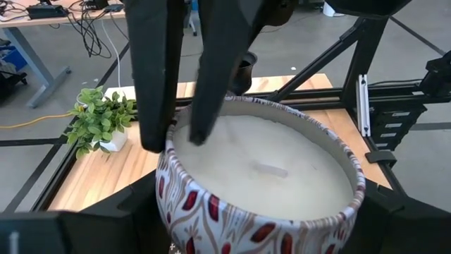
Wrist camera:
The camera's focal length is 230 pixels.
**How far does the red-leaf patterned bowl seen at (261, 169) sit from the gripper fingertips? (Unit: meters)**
0.023 metres

